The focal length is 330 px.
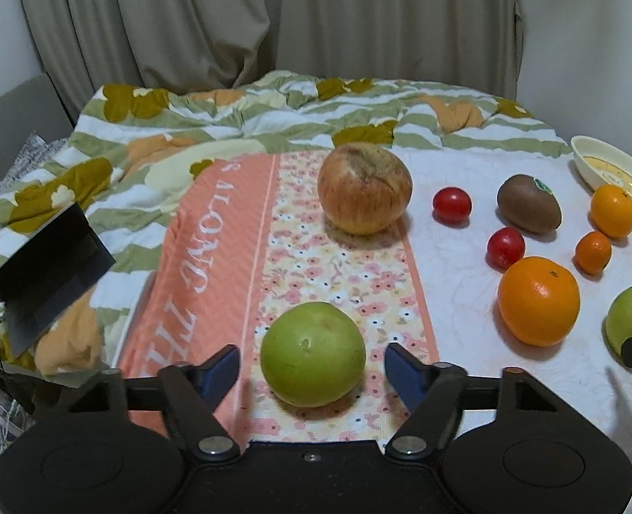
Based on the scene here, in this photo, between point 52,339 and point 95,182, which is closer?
point 52,339

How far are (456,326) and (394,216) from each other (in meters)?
0.089

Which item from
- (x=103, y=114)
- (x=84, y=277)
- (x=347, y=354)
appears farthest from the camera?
(x=103, y=114)

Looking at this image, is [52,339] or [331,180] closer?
[331,180]

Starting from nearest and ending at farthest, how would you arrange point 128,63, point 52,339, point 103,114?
1. point 52,339
2. point 103,114
3. point 128,63

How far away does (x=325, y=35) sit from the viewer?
1193mm

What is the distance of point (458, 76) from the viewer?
4.306 ft

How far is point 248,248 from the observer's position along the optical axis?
25.5cm

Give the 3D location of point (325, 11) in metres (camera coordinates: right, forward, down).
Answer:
(0.043, 1.105, -1.042)

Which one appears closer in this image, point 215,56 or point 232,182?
point 232,182

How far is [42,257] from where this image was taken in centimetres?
50.3

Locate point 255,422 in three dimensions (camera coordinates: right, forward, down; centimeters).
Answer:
(-3.2, 15.8, 8.8)

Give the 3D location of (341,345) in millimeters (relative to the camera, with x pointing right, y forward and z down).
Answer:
(12, 145, 40)

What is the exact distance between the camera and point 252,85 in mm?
1146

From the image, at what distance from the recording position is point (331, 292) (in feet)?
0.719

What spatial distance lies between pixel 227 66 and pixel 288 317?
4.501ft

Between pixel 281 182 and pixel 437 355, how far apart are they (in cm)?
22.0

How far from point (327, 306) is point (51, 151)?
1.311 m

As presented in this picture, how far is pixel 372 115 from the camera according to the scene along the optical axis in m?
0.875

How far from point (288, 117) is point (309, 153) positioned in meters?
0.558

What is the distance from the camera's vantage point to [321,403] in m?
0.147

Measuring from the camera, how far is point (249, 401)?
0.548 feet

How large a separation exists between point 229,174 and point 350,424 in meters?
0.264
